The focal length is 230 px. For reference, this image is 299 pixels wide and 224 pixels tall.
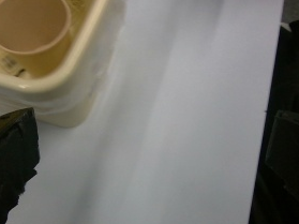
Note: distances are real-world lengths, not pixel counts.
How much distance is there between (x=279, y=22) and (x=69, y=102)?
33.6 centimetres

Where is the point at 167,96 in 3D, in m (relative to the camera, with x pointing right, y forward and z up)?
(0.023, 0.300, 0.021)

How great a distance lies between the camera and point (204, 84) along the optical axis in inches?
12.27

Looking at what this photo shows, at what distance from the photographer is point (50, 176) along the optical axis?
25.3 cm

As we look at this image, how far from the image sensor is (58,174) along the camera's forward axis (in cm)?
25.5

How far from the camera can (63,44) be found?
0.679ft

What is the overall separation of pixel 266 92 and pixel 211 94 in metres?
0.07

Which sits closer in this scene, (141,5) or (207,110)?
(207,110)

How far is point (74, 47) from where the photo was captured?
0.463 feet

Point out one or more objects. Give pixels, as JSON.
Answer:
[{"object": "cup", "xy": [29, 22]}]

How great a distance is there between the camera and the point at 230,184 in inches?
11.10

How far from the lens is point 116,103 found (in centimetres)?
28.7

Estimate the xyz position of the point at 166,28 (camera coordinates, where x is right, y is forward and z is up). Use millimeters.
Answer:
(23, 327, 117)

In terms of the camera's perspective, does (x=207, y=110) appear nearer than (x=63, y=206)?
No

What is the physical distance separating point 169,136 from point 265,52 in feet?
0.61

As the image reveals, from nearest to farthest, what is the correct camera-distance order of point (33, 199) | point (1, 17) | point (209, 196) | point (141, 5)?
point (1, 17) < point (33, 199) < point (209, 196) < point (141, 5)

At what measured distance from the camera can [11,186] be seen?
0.227ft

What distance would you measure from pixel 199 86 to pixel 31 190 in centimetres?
23.7
